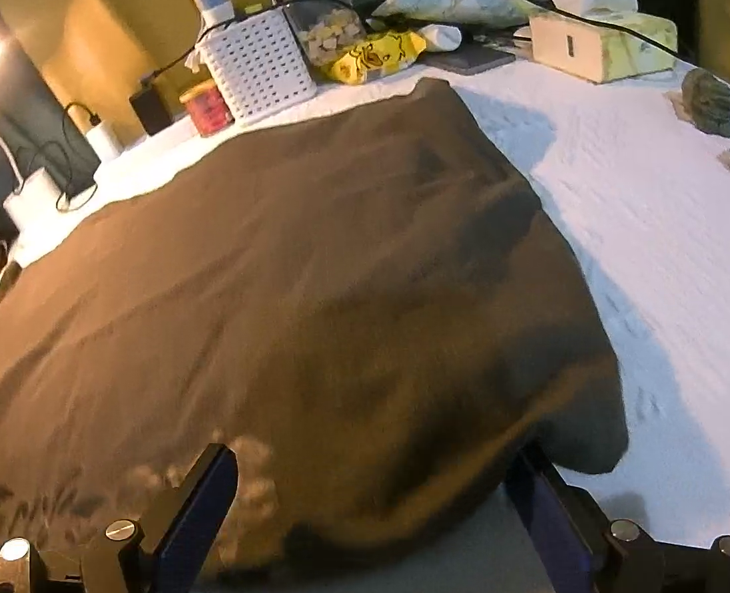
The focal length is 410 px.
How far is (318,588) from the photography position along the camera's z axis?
105 millimetres

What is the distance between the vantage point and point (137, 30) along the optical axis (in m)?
0.395

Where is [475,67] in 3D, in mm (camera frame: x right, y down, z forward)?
(102, -219, 336)

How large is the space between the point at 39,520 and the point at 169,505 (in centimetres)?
16.0

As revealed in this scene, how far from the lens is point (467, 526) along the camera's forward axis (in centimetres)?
10.7

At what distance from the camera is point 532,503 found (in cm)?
8.8

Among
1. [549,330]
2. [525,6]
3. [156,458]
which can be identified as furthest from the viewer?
[525,6]

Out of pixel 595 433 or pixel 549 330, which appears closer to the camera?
pixel 595 433

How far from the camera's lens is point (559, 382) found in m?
0.116

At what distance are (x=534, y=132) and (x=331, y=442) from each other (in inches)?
8.91

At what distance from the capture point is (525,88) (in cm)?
28.9

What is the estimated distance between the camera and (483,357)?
12.9 centimetres

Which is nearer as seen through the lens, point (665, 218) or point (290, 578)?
point (290, 578)

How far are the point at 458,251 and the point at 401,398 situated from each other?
6.9 centimetres

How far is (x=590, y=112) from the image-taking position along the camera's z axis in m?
0.241

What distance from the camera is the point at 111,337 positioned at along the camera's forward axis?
220 mm

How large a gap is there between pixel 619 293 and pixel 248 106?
408 millimetres

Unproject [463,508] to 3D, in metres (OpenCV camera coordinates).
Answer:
(0.028, 0.060, 0.104)

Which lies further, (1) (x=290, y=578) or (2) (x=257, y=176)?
(2) (x=257, y=176)

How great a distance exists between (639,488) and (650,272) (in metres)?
0.092

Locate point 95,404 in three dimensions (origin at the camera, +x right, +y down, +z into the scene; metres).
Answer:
(-0.149, 0.056, 0.186)

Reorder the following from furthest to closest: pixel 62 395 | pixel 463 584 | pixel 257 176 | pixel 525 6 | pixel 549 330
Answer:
pixel 525 6 → pixel 257 176 → pixel 62 395 → pixel 549 330 → pixel 463 584

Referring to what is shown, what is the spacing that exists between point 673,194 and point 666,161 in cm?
3.6
